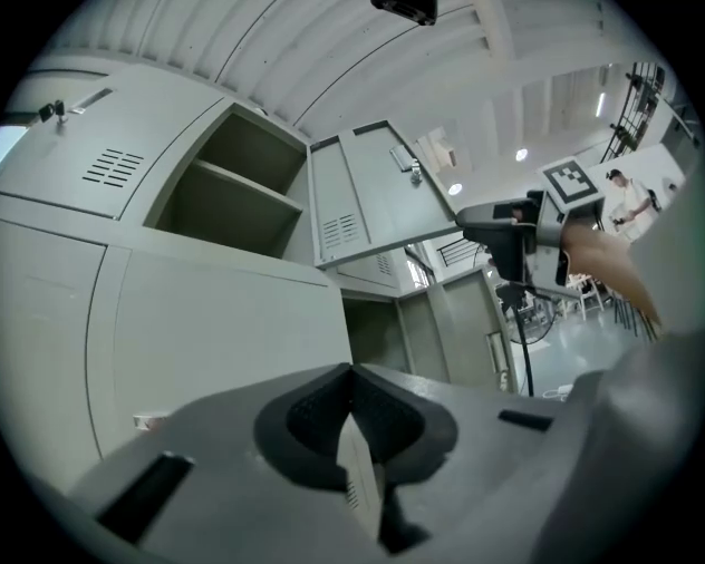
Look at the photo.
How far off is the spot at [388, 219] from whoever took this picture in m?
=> 0.281
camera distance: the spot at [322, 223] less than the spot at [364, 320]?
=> yes
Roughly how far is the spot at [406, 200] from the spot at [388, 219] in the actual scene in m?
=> 0.054
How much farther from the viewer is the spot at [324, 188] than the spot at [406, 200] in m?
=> 0.068
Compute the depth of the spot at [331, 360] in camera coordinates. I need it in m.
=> 0.232
